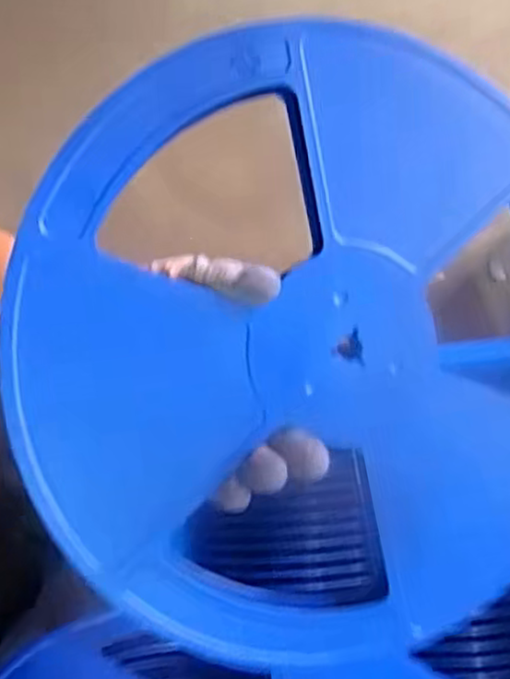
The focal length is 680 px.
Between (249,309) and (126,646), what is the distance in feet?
0.806

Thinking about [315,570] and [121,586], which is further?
[315,570]

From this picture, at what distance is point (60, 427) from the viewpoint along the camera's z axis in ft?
1.070

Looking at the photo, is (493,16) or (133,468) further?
(493,16)

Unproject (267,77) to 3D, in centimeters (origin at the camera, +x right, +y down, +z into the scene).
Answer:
(0.7, -12.6, 32.9)

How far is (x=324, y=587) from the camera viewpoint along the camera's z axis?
352 millimetres

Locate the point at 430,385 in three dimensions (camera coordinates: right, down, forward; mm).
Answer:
(95, 25, 363)

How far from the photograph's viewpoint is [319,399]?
1.128 ft

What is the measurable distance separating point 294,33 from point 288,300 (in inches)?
5.11

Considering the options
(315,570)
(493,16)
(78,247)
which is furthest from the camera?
(493,16)

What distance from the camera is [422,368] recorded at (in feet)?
1.176

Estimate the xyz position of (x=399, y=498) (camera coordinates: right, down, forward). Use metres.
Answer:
(0.079, 0.087, 0.365)

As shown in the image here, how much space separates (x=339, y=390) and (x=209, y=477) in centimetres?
7.8

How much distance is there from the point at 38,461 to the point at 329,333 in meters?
0.150

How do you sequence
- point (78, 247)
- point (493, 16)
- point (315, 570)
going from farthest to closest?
point (493, 16) > point (315, 570) > point (78, 247)

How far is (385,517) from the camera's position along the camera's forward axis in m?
0.362

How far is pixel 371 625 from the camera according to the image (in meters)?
0.353

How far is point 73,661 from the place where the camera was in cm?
41.5

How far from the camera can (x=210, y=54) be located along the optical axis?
1.054 feet

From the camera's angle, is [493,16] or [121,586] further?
[493,16]

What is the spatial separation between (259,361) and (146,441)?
6.6 cm

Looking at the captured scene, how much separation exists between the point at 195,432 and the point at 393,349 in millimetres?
110

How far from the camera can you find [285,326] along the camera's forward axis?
33.6 centimetres
